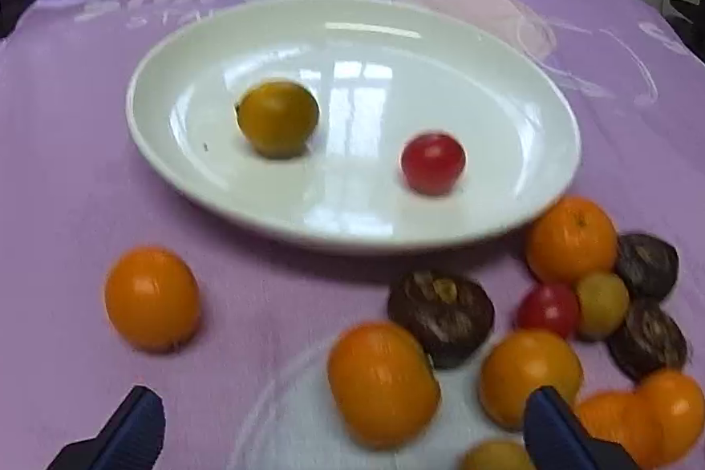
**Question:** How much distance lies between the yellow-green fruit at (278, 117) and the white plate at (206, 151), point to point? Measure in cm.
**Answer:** 4.6 cm

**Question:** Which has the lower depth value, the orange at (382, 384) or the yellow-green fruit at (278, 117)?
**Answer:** the orange

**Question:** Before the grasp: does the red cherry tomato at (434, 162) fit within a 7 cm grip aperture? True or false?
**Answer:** true

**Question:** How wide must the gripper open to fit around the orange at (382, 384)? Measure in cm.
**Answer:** 3.3 cm

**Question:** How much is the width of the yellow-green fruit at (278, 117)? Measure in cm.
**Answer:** 4.0 cm

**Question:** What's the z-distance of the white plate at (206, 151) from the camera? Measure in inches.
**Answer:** 9.8 in

